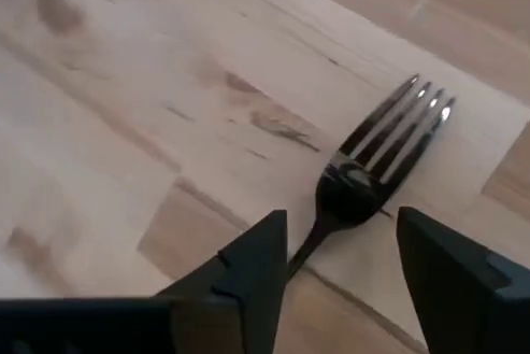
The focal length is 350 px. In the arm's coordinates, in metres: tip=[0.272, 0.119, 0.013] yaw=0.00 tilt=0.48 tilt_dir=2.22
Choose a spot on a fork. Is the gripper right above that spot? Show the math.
Fork: pixel (382, 153)
Spot straight below the gripper: (355, 215)
Gap right in the image ≈ 0.009 m
Gap up in the image ≈ 0.023 m
Image right, in the arm's axes = (cos(yaw), sin(yaw)) = (cos(0.00), sin(0.00)) = (1.000, 0.000)
Image up, in the arm's axes = (-sin(yaw), cos(yaw)) = (0.000, 1.000)
Move = gap right * image right + gap up * image up = 0.009 * (1.000, 0.000) + 0.023 * (0.000, 1.000) = (0.009, 0.023) m
New position = tip + move = (0.272, 0.119) + (0.009, 0.023) = (0.281, 0.142) m
Length of the move = sqrt(0.009^2 + 0.023^2) = 0.025 m
Lined up (within 0.02 m)? 0.025 >= 0.02, so no
